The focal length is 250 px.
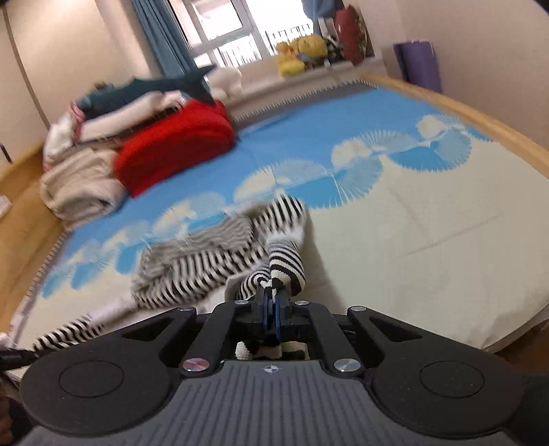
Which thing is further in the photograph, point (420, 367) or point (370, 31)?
point (370, 31)

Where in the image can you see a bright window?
[237,31]

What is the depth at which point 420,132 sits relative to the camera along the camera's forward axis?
0.653 m

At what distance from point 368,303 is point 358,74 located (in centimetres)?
148.1

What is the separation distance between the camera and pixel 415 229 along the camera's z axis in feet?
1.373

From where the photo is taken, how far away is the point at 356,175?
2.001 feet

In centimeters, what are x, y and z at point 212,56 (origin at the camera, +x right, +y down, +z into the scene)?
(-54.7, -160.4, 192.8)

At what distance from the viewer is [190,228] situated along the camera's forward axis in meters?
0.718

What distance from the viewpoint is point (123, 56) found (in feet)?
3.844

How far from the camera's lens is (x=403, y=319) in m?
0.313

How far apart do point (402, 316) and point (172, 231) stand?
66.0 cm

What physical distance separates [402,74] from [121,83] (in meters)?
1.719

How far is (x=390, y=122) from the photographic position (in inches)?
30.28

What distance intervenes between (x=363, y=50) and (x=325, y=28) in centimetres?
51.6

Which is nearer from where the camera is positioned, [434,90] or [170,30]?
[434,90]

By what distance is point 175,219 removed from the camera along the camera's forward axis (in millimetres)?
803

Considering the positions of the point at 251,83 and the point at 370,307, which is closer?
the point at 370,307

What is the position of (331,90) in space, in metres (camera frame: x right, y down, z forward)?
(0.349, -0.820, 1.319)
